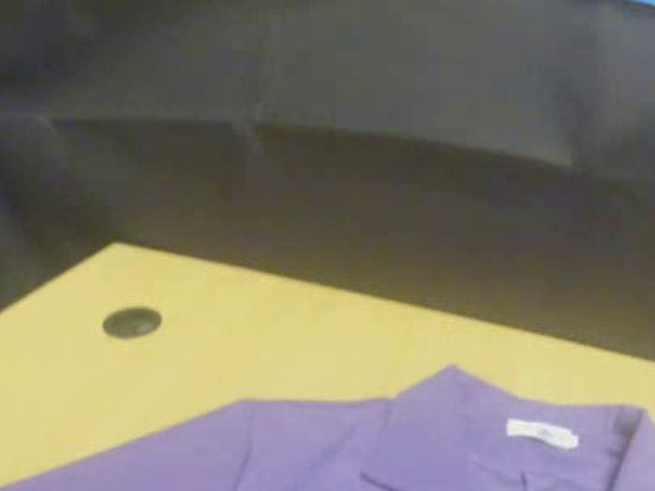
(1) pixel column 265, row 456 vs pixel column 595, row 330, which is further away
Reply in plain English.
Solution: I'd go with pixel column 595, row 330.
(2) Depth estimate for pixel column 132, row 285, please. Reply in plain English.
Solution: That's 47 cm.
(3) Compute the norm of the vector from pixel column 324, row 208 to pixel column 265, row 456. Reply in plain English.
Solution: ~26 cm
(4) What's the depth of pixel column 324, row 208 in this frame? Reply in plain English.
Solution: That's 47 cm.
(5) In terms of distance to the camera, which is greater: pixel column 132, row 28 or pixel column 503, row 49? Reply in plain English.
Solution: Farther: pixel column 132, row 28
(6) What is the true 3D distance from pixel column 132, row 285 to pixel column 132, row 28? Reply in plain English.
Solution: 30 cm or so.
